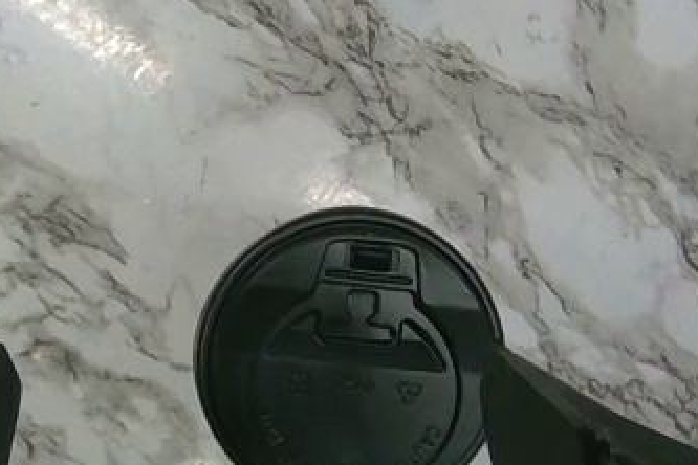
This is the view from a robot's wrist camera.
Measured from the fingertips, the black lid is 0.086 m away.
